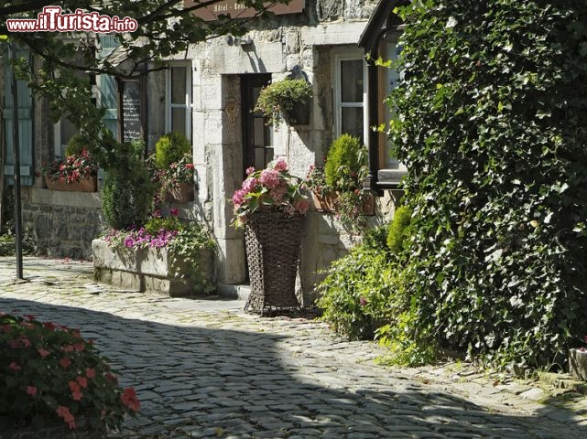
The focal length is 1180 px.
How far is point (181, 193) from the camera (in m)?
13.289
